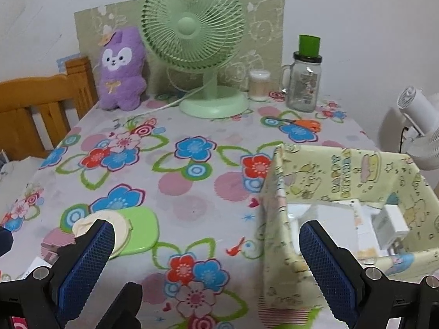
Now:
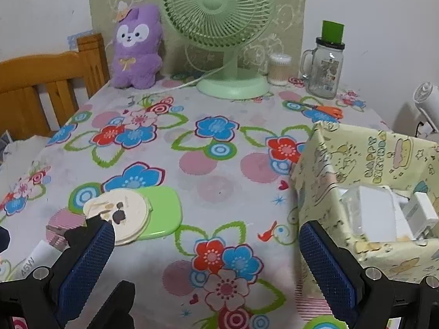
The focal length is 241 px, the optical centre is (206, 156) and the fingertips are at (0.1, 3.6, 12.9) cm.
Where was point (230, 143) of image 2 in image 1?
[206, 163]
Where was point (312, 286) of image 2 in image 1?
[273, 297]
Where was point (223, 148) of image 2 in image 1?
[199, 168]
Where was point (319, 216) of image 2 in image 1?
[271, 235]
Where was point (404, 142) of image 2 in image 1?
[371, 157]
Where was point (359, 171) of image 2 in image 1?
[326, 187]
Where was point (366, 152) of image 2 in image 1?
[330, 170]
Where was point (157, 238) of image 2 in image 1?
[136, 253]
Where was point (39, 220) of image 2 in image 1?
[34, 238]
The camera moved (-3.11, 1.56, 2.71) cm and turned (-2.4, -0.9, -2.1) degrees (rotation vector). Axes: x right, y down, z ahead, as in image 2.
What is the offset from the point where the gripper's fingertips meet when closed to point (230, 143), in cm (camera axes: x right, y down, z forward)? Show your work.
In image 1: (206, 163)
Lens distortion: small
Corrected for the turn = (206, 163) rotated by (2.4, 0.9, 2.1) degrees = (210, 153)
Shift in x = 210 − 230 = -20 px
Pixels from centre = 210 − 206 = 4 px
Depth = (focal length × move right − pixels from centre × move ahead) ÷ shift = (241 × (-3.11) − 4 × 2.71) ÷ (-20) = (-749.51 − 10.84) ÷ (-20) = -760.35 ÷ (-20) = 38.0 cm
Right of the camera = (x − centre x) × depth ÷ focal length = (230 − 206) × 38.0 ÷ 241 = 3.8 cm
Down from the camera = (y − centre y) × depth ÷ focal length = (143 − 156) × 38.0 ÷ 241 = -2.0 cm
Offset = (right, down, depth) − fingertips = (3.8, -2.0, 38.0) − (0.1, 3.6, 12.9) = (3.7, -5.6, 25.1) cm
Would closing now pinch that exact spot? no
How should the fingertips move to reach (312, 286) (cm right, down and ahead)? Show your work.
In image 1: (273, 297)
Lens distortion: too large to triangulate
Depth ≈ 16.4 cm
Right of the camera ≈ 8.8 cm
Down from the camera ≈ 10.8 cm
Offset = (right, down, depth) − fingertips = (8.8, 10.8, 16.4) − (0.1, 3.6, 12.9) = (8.7, 7.2, 3.5) cm
Would closing now pinch that exact spot? no
